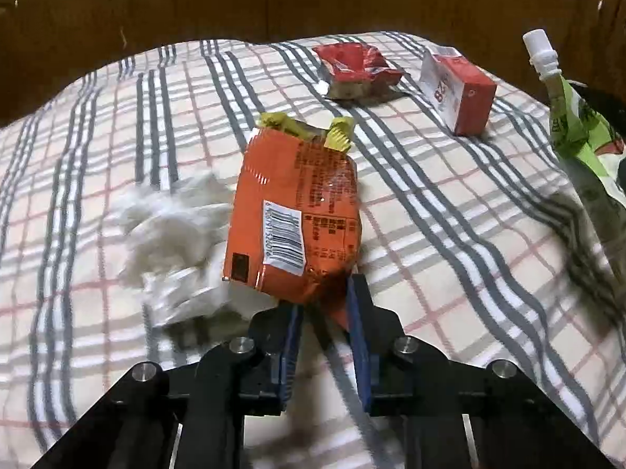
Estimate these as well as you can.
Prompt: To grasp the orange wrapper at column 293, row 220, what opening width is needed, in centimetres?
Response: 4.7 cm

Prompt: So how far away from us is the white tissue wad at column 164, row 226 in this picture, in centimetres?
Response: 11.6 cm

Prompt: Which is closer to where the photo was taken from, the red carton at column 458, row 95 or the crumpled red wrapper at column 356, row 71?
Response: the red carton

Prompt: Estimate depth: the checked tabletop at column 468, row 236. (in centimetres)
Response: 17.4 cm

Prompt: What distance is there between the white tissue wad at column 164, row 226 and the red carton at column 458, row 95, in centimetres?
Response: 22.0 cm

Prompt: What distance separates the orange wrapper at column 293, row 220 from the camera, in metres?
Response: 0.110 m

